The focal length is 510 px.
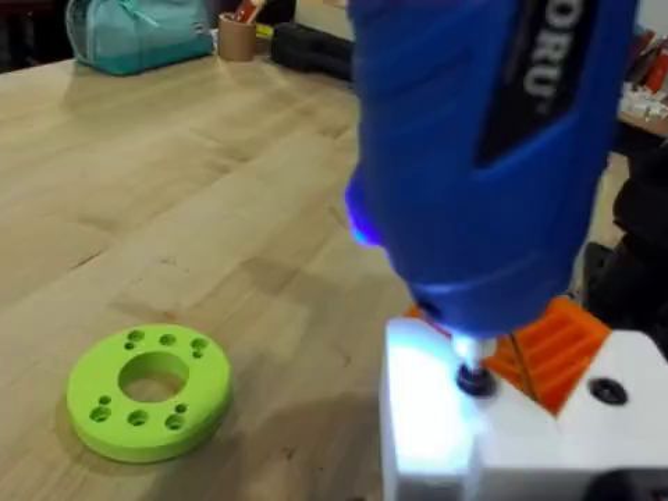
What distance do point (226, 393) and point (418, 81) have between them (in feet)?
0.827

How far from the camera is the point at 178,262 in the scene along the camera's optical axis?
42.0 centimetres

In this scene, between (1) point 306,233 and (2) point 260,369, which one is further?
(1) point 306,233

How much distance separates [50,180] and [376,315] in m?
0.322

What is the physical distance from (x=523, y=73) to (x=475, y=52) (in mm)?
10

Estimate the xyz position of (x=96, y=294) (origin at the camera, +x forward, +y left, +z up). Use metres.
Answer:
(0.376, 0.171, -0.032)

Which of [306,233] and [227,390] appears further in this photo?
[306,233]

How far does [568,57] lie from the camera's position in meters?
0.093

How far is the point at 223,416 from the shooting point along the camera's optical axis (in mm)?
309

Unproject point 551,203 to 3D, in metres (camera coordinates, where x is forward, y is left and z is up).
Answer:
(0.109, -0.048, 0.010)

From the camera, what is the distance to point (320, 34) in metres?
0.875

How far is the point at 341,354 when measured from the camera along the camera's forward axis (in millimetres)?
374

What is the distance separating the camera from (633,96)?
1745mm

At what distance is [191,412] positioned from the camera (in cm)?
29.1

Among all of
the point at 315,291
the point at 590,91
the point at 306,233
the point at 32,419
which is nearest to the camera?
the point at 590,91

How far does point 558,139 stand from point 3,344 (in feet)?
1.148

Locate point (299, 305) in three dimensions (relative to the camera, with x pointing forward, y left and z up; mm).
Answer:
(406, 27, -44)

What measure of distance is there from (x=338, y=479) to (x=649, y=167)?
0.375 m

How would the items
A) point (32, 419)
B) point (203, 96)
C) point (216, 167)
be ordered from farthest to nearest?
point (203, 96) → point (216, 167) → point (32, 419)

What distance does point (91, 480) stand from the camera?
0.272m

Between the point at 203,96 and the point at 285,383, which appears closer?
the point at 285,383

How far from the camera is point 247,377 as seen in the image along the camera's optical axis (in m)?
0.341

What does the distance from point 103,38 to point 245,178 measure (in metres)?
0.298
